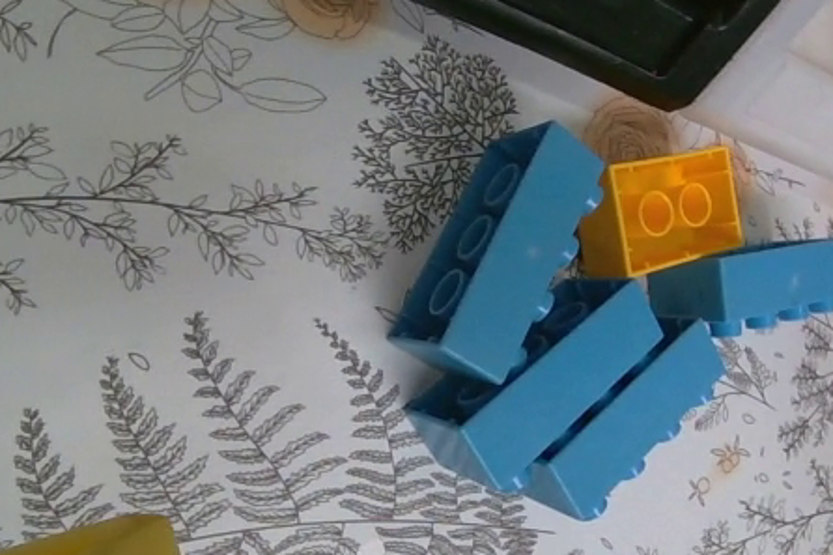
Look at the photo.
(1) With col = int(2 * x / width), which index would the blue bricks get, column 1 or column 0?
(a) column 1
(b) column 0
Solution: a
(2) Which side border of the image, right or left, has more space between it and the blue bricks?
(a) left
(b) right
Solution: a
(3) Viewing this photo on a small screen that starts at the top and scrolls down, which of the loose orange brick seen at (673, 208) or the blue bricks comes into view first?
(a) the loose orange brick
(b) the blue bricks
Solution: a
